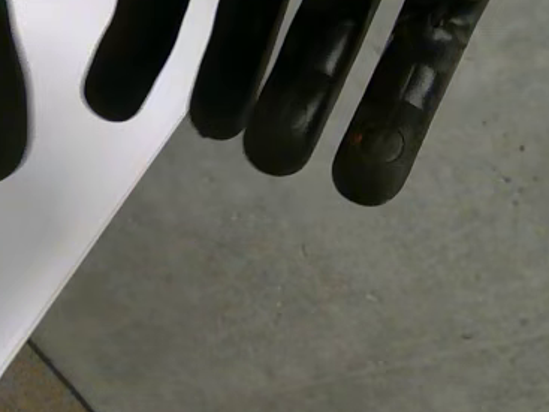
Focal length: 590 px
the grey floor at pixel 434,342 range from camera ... 84.0 cm.
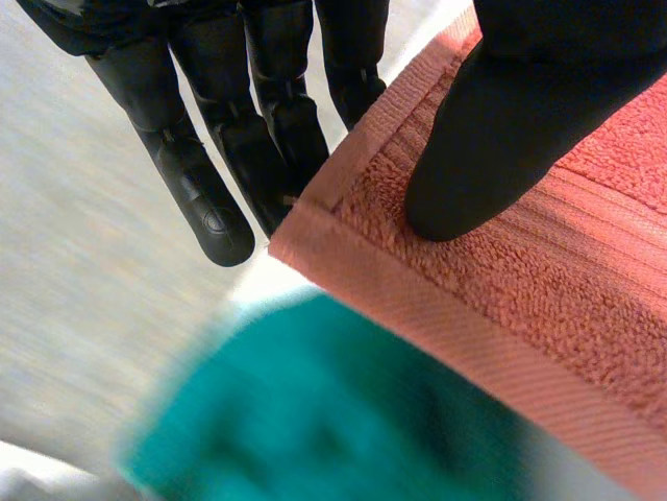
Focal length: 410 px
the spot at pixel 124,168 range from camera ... 53.9 cm.
